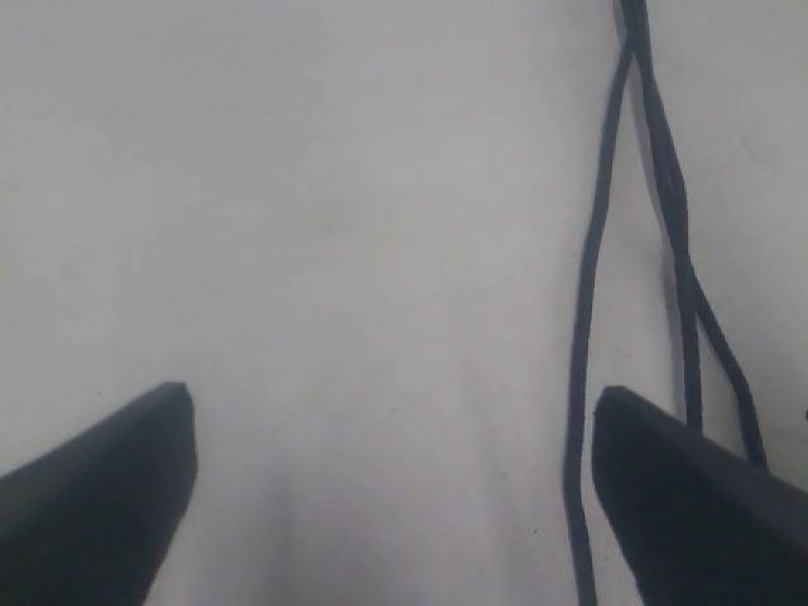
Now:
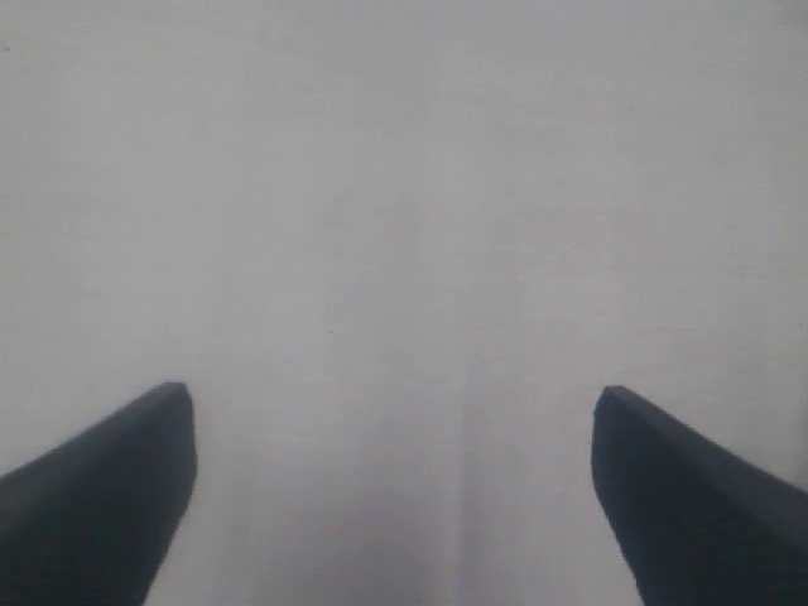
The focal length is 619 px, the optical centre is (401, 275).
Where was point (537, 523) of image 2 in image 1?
[345, 515]
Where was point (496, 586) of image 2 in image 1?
[313, 589]
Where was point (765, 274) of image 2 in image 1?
[532, 212]
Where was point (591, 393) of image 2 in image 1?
[380, 373]
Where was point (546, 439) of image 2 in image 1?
[342, 431]
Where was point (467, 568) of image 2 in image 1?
[281, 581]
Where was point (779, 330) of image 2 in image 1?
[553, 262]
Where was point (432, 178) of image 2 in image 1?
[185, 203]
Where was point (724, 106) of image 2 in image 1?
[469, 59]
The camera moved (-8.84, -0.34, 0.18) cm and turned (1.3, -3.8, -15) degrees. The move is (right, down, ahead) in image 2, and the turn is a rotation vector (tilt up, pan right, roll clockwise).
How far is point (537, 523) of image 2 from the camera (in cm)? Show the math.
In image 1: (345, 515)
Lens distortion: small
Without the rotation = (345, 515) rotated by (-1.3, 3.8, 15) degrees = (323, 512)
Shift in x = 323 − 537 = -214 px
Pixels from centre = 323 − 401 = -78 px
Depth = (focal length × move right − pixels from centre × move ahead) / shift = (619 × (-8.84) − (-78) × 0.18) / (-214) = (-5471.96 − (-14.04)) / (-214) = -5457.92 / (-214) = 25.5 cm
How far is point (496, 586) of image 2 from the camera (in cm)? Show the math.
In image 1: (313, 589)
Lens distortion: small
Without the rotation = (313, 589) rotated by (-1.3, 3.8, 15) degrees = (274, 575)
Shift in x = 274 − 496 = -222 px
Pixels from centre = 274 − 401 = -127 px
Depth = (focal length × move right − pixels from centre × move ahead) / shift = (619 × (-8.84) − (-127) × 0.18) / (-222) = (-5471.96 − (-22.86)) / (-222) = -5449.1 / (-222) = 24.5 cm
